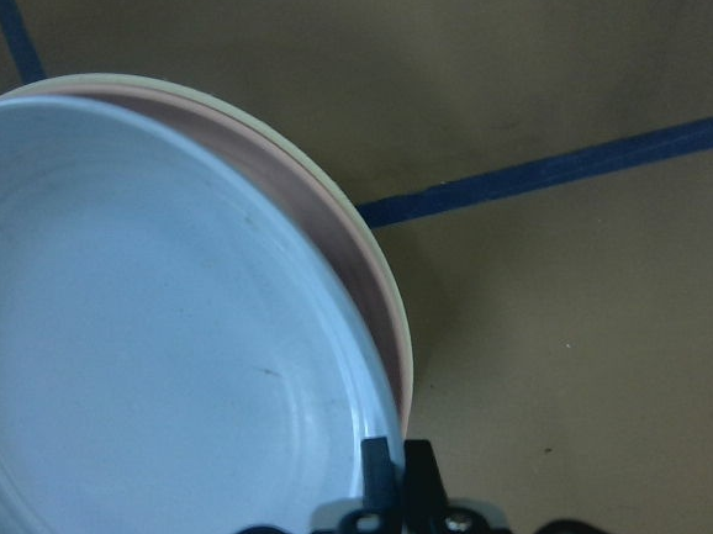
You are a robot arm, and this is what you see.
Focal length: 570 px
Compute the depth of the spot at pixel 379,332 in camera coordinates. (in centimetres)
approx. 18.6 cm
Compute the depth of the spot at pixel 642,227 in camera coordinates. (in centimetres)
approx. 19.4 cm
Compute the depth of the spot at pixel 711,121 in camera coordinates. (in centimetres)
approx. 18.0 cm
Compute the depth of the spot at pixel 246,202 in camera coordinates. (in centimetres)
approx. 17.1 cm
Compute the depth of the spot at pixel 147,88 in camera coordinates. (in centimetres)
approx. 17.1 cm
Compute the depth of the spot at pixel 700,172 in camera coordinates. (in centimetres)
approx. 18.5 cm
